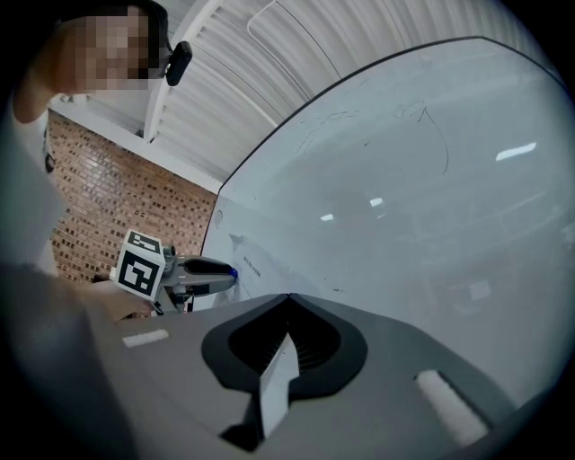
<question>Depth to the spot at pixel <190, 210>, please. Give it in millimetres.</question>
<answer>I'd estimate 1594 millimetres.</answer>
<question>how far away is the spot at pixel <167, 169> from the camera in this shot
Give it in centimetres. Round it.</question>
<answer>The depth is 138 centimetres.</answer>
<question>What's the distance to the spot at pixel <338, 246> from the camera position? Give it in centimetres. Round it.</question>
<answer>13 centimetres, roughly.</answer>
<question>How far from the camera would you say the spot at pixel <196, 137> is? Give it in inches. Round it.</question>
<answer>Depth: 52 inches.</answer>
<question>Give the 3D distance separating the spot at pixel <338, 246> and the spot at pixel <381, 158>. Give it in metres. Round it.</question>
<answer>Roughly 0.11 metres.</answer>
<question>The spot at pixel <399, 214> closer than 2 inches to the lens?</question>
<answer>no</answer>
